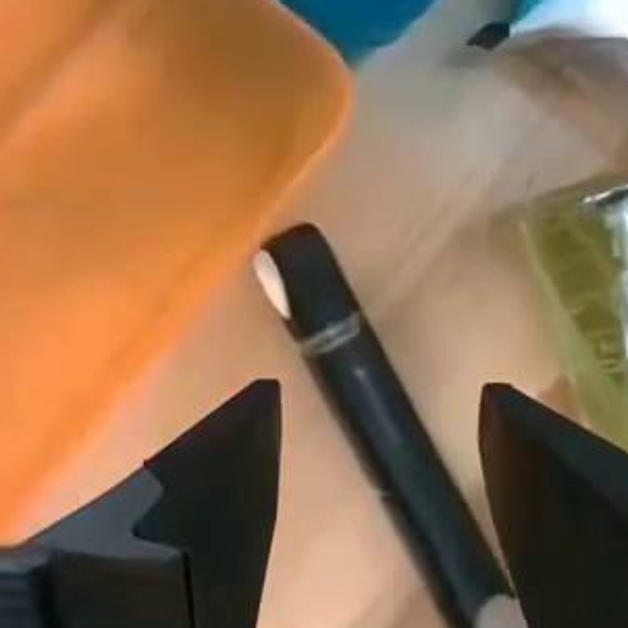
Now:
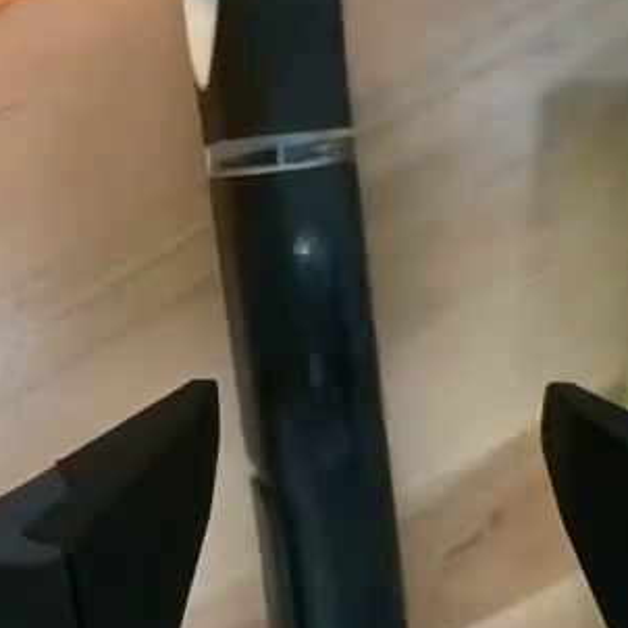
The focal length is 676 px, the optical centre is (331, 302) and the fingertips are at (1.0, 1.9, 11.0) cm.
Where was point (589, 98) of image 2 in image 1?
[478, 229]
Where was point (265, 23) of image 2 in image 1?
[304, 285]
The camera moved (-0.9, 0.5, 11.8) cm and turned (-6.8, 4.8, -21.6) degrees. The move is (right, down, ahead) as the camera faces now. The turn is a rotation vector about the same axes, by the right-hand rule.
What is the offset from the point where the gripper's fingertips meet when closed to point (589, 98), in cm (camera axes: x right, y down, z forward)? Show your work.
Match in image 1: (478, 229)
Lens distortion: small
With the camera's turn undone = (478, 229) rotated by (6.8, -4.8, 21.6) degrees = (454, 199)
Shift in x = 454 - 589 = -135 px
Pixels from centre = 454 - 331 = 123 px
Depth = (focal length × move right - pixels from centre × move ahead) / shift = (676 × (-0.9) - 123 × 11.8) / (-135) = (-608.4 - 1451.4) / (-135) = -2059.8 / (-135) = 15.3 cm
Right of the camera = (x - centre x) × depth / focal length = (589 - 331) × 15.3 / 676 = 5.8 cm
Down from the camera = (y - centre y) × depth / focal length = (98 - 302) × 15.3 / 676 = -4.6 cm
Offset = (right, down, depth) - fingertips = (5.8, -4.6, 15.3) - (1.0, 1.9, 11.0) = (4.8, -6.5, 4.3) cm
Between the fingers? no
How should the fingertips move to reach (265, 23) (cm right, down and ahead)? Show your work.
Match in image 1: (304, 285)
Lens distortion: small
With the camera's turn undone = (304, 285) rotated by (6.8, -4.8, 21.6) degrees = (271, 186)
Shift in y = 186 - 23 = 163 px
Pixels from centre = 186 - 302 = -116 px
Depth = (focal length × move down - pixels from centre × move ahead) / shift = (676 × 0.5 - (-116) × 11.8) / 163 = (338 - (-1368.8)) / 163 = 1706.8 / 163 = 10.5 cm
Right of the camera = (x - centre x) × depth / focal length = (265 - 331) × 10.5 / 676 = -1.0 cm
Down from the camera = (y - centre y) × depth / focal length = (23 - 302) × 10.5 / 676 = -4.3 cm
Offset = (right, down, depth) - fingertips = (-1.0, -4.3, 10.5) - (1.0, 1.9, 11.0) = (-2.0, -6.2, -0.5) cm
Between the fingers? no
